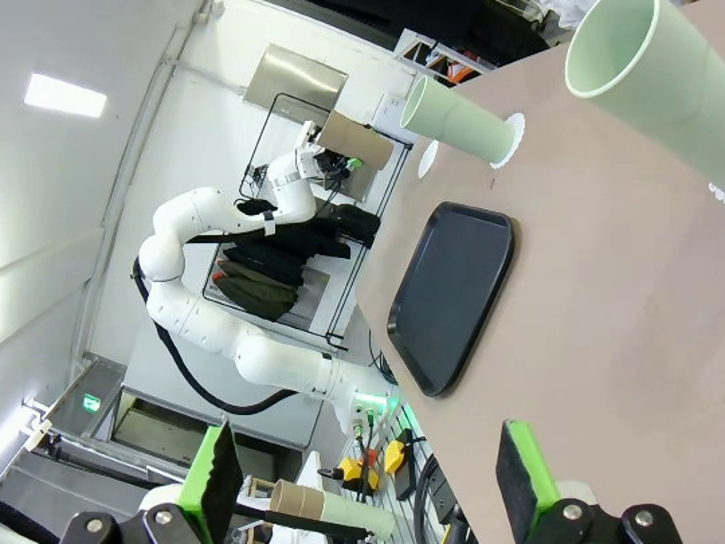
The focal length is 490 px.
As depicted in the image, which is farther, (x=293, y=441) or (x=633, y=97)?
(x=293, y=441)

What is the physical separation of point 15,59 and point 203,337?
196.6cm

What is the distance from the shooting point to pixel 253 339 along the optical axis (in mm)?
1071

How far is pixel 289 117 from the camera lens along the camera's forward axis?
170.73 inches

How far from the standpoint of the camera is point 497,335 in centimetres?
54.9

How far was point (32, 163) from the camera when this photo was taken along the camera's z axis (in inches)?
93.64

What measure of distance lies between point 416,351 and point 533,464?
0.65 meters

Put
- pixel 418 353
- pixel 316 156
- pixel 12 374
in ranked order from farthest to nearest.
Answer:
pixel 12 374 > pixel 316 156 > pixel 418 353

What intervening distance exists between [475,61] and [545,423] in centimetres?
322.4

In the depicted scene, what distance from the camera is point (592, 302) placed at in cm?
40.9

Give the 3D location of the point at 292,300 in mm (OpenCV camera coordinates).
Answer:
(-622, 247, 4261)

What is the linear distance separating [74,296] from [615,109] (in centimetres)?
450.3

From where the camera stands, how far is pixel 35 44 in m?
1.92

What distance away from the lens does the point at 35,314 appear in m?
2.95

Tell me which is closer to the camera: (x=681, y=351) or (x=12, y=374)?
(x=681, y=351)

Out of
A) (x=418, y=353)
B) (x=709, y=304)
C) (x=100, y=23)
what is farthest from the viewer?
(x=100, y=23)

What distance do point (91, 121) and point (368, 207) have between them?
2.56 meters

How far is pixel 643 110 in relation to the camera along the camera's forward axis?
231 millimetres

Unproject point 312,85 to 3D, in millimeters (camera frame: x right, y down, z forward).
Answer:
(-464, -1741, 4298)

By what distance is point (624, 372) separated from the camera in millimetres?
340

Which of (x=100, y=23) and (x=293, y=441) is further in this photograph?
(x=293, y=441)

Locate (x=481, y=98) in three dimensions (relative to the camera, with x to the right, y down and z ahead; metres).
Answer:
(0.230, -0.337, 0.885)

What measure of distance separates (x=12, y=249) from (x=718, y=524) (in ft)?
10.73
